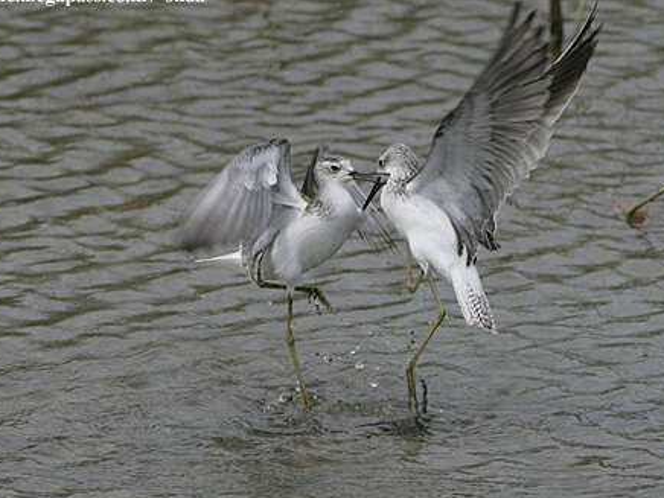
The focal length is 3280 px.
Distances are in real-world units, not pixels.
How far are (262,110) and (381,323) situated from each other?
432 cm

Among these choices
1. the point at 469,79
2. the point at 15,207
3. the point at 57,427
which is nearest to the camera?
the point at 57,427

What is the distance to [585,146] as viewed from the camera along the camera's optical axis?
18.9m

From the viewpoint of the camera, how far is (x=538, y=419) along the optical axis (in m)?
13.6

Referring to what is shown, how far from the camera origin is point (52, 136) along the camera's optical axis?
61.6 ft

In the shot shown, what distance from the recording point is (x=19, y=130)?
18.8 m

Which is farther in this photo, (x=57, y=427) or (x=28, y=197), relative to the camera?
(x=28, y=197)

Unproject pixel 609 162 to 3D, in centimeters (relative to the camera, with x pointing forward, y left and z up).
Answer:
(1858, -158, 49)

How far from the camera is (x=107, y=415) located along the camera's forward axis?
1354 centimetres

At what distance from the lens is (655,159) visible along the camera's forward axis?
1859 cm

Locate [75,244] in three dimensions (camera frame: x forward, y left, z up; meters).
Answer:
(16.61, 1.30, 0.02)

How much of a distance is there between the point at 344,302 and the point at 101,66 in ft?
16.9

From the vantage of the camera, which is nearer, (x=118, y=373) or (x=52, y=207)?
(x=118, y=373)

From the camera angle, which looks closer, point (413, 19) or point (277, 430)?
point (277, 430)

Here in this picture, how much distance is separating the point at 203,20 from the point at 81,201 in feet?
15.4

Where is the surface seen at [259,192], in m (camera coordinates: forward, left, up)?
(13.35, 0.29, 0.23)

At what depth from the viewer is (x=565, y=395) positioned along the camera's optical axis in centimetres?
1399

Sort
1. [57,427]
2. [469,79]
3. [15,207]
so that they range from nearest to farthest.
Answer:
[57,427], [15,207], [469,79]

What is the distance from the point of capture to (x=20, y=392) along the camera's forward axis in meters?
13.8

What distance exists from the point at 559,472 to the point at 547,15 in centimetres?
942

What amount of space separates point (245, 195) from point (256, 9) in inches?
356

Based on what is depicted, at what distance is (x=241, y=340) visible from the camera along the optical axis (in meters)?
15.1

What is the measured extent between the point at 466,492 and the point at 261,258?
223cm
